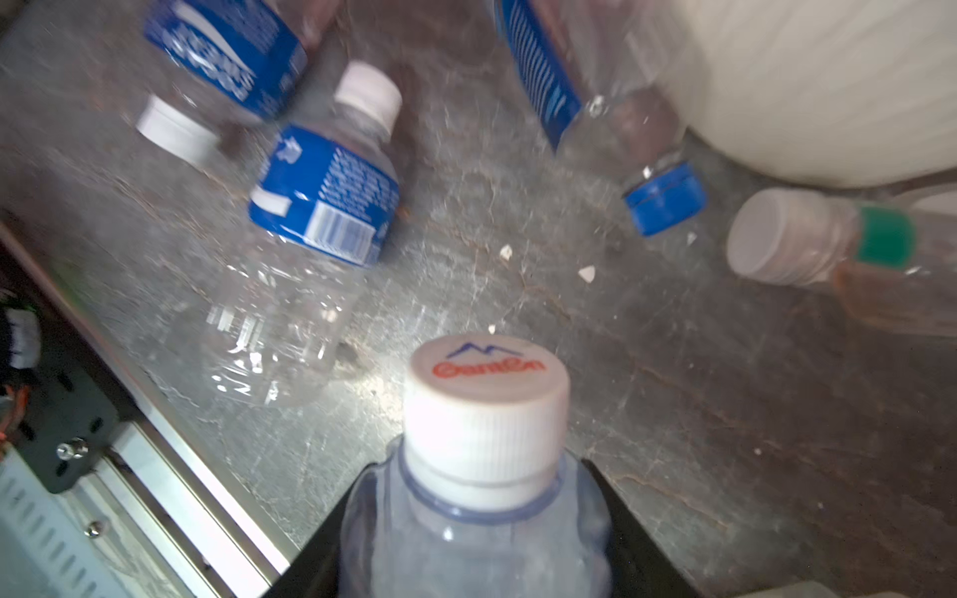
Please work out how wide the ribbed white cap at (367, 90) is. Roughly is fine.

Around 0.02 m

